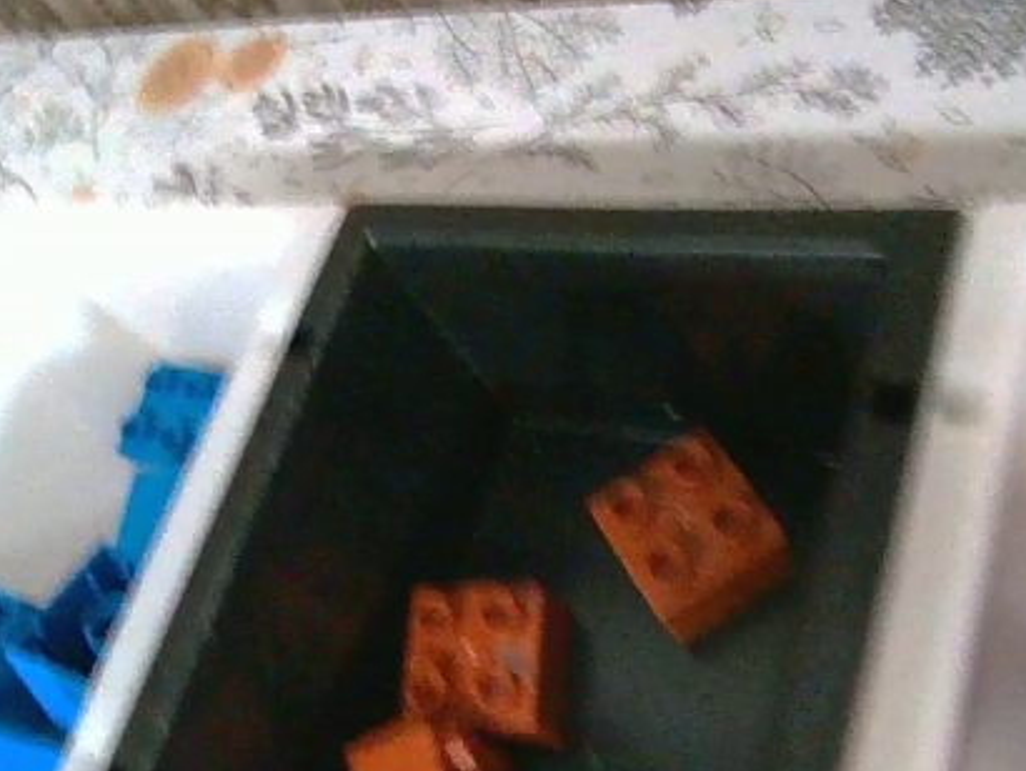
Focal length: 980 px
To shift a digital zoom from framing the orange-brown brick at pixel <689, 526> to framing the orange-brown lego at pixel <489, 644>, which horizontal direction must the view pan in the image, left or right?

left

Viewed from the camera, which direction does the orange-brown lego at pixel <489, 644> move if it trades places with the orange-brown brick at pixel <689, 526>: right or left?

right

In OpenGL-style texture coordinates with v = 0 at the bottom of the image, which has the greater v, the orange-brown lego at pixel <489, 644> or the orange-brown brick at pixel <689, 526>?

the orange-brown brick

